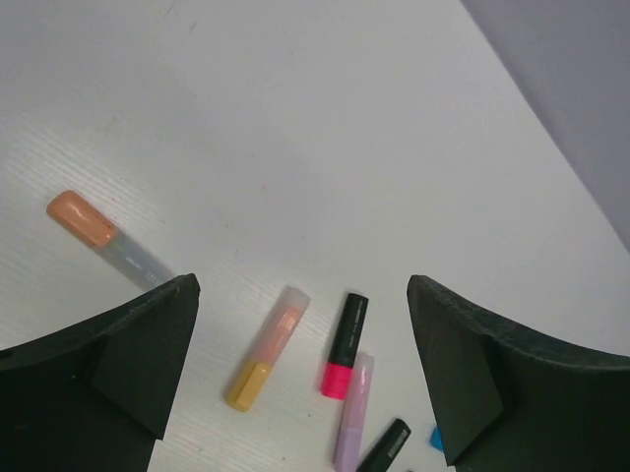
### Whats the length of the yellow cap at (x=248, y=383)
Use a full sentence.
Measured end to end, the yellow cap at (x=248, y=383) is approximately 4.4 centimetres.

### How wide is the pink cap at (x=338, y=376), so I know how far to open the claw? Use a full sentence.
A grasp on the pink cap at (x=338, y=376) requires a jaw opening of about 2.7 centimetres.

### Teleop here, how wide is the yellow cap at (x=248, y=383) so I can set the jaws? Use a full sentence.
A grasp on the yellow cap at (x=248, y=383) requires a jaw opening of about 2.2 centimetres.

